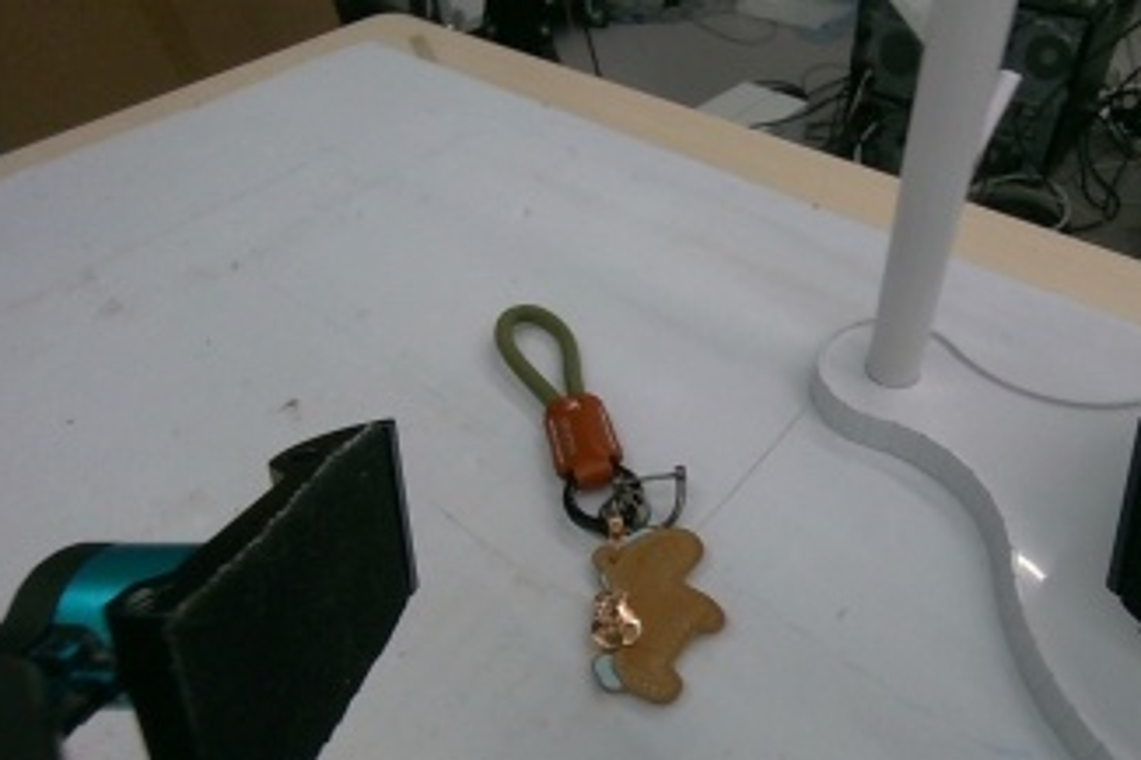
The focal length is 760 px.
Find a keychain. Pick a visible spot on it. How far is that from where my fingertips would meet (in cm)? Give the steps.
Where the fingertips would meet: at (738, 464), depth ≈ 11.2 cm
Keychain: at (649, 611), depth ≈ 23.4 cm
Forward = object depth − fingertip depth = 23.4 − 11.2 = 12.2 cm
Right of the fingertips ≈ -1.8 cm
Down from the fingertips ≈ 5.2 cm
Total distance = √(forward² + right² + down²) = √(12.2² + (-1.8)² + 5.2²) = 13.4 cm
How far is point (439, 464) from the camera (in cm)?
28.1
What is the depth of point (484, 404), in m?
0.301
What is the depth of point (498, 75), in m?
0.546
